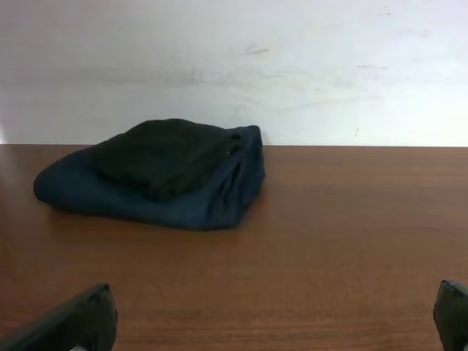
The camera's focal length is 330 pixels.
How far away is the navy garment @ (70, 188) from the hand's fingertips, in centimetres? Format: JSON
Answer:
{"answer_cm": 40.7}
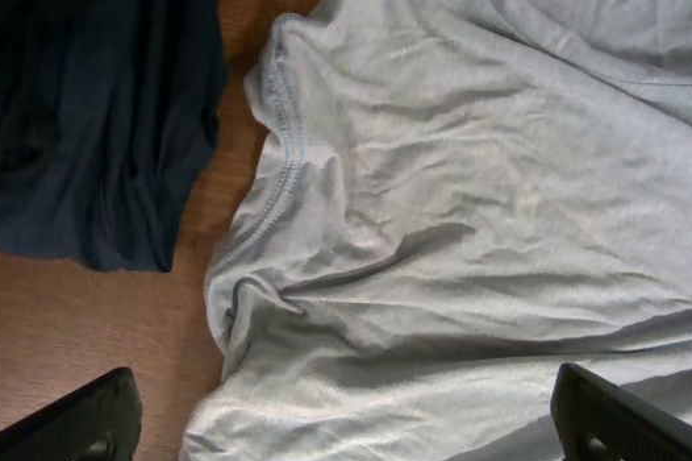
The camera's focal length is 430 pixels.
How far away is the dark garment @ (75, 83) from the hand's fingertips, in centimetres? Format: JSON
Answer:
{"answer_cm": 16.6}
